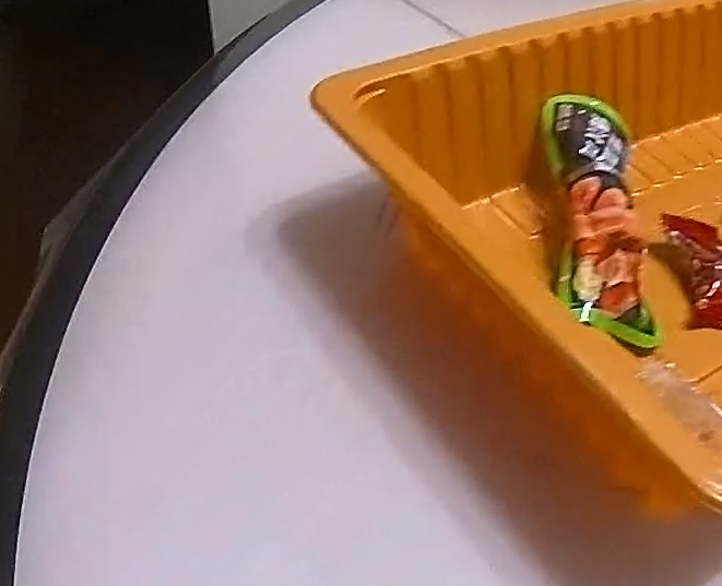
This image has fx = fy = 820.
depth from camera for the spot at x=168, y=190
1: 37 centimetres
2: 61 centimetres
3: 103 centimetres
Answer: 1: 37 centimetres
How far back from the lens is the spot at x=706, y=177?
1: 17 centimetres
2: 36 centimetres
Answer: 2: 36 centimetres
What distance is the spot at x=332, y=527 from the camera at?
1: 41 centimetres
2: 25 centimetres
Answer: 2: 25 centimetres
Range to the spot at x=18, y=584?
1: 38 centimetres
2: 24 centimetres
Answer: 2: 24 centimetres
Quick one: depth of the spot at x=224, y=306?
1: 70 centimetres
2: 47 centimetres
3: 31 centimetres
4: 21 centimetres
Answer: 3: 31 centimetres
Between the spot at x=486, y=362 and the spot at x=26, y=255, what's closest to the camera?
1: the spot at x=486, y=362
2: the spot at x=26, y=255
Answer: 1: the spot at x=486, y=362
